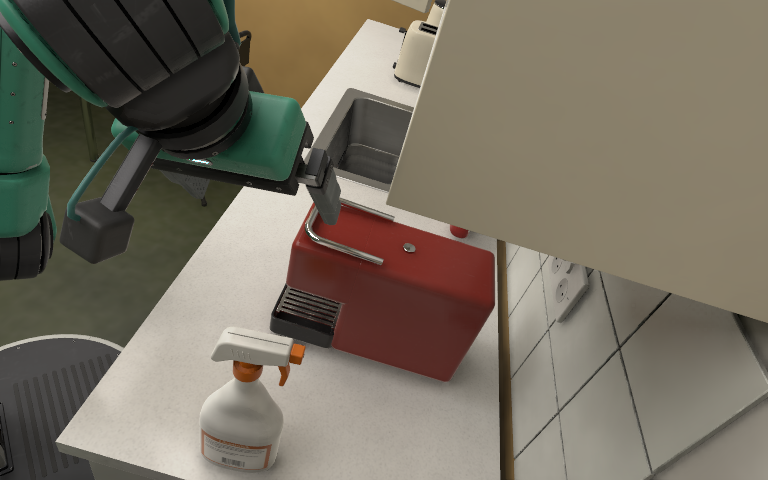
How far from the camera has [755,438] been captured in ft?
1.193

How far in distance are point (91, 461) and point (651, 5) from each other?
794mm

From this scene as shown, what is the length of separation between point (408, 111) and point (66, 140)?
192.7cm

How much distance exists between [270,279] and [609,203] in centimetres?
73.3

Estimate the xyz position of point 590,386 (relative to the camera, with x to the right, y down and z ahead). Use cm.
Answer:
(25.7, 18.2, 60.1)

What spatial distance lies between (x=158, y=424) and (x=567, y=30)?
706mm

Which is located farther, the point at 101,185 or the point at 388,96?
the point at 101,185

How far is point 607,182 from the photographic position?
11.64 inches

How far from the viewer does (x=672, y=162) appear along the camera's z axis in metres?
0.281

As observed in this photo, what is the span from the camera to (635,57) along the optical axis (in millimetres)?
250

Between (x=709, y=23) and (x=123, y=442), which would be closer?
(x=709, y=23)

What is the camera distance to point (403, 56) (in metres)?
1.735

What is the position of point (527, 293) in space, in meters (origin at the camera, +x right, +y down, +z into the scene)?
(0.273, 0.102, 0.920)

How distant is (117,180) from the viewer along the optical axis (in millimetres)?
252

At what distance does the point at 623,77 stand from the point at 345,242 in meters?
0.513

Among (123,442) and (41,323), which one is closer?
(123,442)

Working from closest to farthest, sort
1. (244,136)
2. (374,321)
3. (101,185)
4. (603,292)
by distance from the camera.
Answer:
(244,136)
(603,292)
(374,321)
(101,185)

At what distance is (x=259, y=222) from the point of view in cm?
104.6

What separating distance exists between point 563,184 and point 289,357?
342 millimetres

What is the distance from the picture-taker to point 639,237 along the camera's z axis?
31.6cm

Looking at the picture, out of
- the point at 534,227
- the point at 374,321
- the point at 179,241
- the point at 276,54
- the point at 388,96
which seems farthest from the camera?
the point at 276,54

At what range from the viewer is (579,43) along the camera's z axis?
25.0 cm

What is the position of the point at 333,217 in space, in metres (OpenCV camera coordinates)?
(-0.041, -0.018, 0.392)
